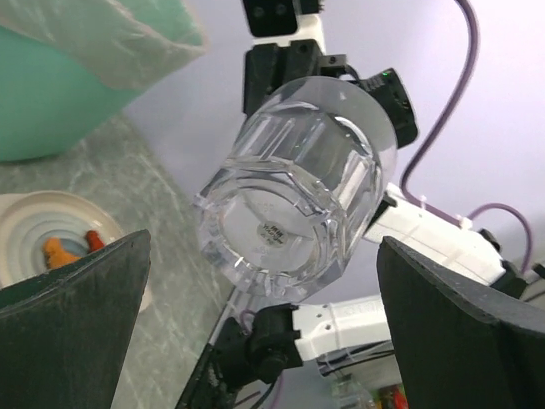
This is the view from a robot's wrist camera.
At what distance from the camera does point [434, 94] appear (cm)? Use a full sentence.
Looking through the camera, point [434, 94] is about 68.7 centimeters away.

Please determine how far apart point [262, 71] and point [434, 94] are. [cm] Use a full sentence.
Going straight from point [262, 71] to point [434, 94] covers 51.5 centimeters.

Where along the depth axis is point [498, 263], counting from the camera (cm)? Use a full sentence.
In camera coordinates, point [498, 263] has a depth of 44.3 centimeters.

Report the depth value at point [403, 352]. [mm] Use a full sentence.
The estimated depth of point [403, 352] from the camera is 117 millimeters.

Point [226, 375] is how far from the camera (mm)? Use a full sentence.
The depth of point [226, 375] is 582 millimeters.

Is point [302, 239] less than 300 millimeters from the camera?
yes

